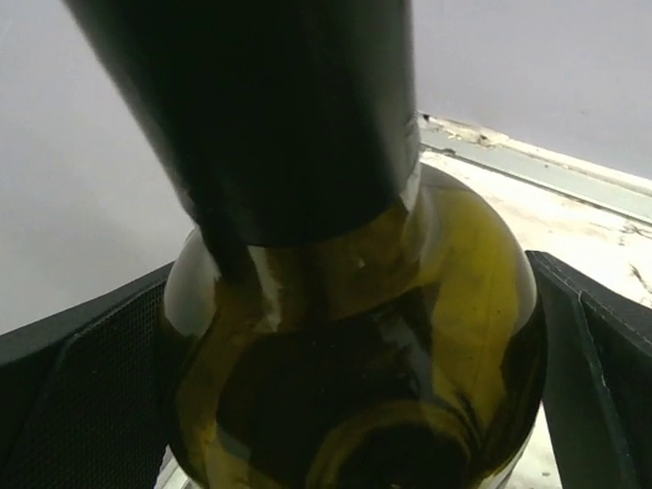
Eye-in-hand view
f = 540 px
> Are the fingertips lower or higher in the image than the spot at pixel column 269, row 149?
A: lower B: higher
A: lower
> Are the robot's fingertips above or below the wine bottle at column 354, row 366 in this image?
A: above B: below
A: above
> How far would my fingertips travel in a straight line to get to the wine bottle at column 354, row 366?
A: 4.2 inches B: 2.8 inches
B: 2.8 inches
